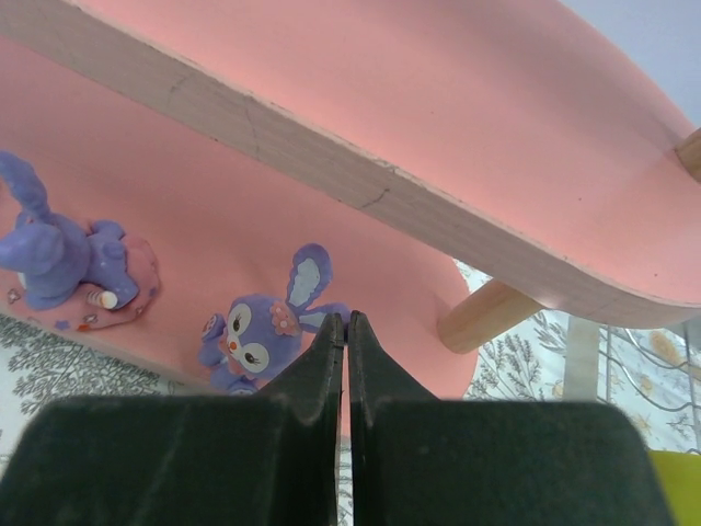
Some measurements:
camera range to the spot at <386, 46> (millimetres): 111
camera range to the spot at <573, 439> (millimetres): 31
camera range to the spot at <52, 150> (millimetres): 241
camera range to the spot at <560, 343> (millimetres): 374
camera range to the spot at <126, 100> (millimetres): 282
camera range to the spot at <14, 367> (millimetres): 206
the spot at <204, 290> ↔ the spot at <573, 439> distance (millimetres): 225
real distance the spot at <52, 150> to the spot at <386, 46> (millimetres): 220
